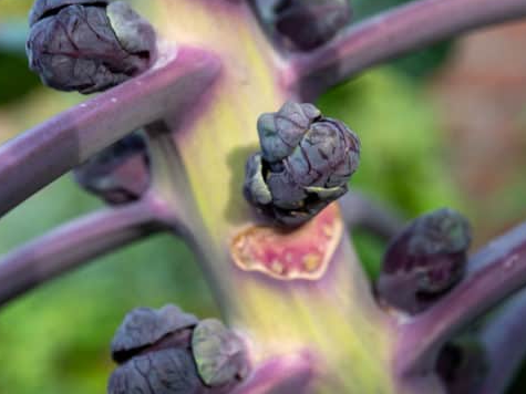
[request] How far is it from the purple brussels sprout seen at (86, 39) over to pixel (490, 286)?
A: 98 millimetres
B: 156 millimetres
[reply] A
[request] Now find how far pixel (245, 84) is from pixel (166, 194).
A: 65 millimetres
B: 253 millimetres
C: 129 millimetres
D: 33 millimetres
[reply] D
[request] What's the depth to the purple brussels sprout seen at (86, 39)?
A: 1242 millimetres
B: 601 millimetres
C: 291 millimetres
D: 2566 millimetres
[reply] C
[request] Camera distance of pixel (166, 194)?
A: 43 millimetres
B: 166 millimetres
C: 85 millimetres
D: 326 millimetres
[reply] D
[request] Tell me the distance from the viewpoint to pixel (313, 249).
A: 312 millimetres
B: 519 millimetres
C: 862 millimetres
[reply] A
[request] depth from camera for pixel (245, 84)
A: 87 millimetres
B: 310 millimetres
C: 164 millimetres
[reply] B
[request] Find the distance between pixel (490, 286) and the camera.
A: 71 millimetres
B: 34 millimetres
C: 149 millimetres
D: 313 millimetres
[reply] D
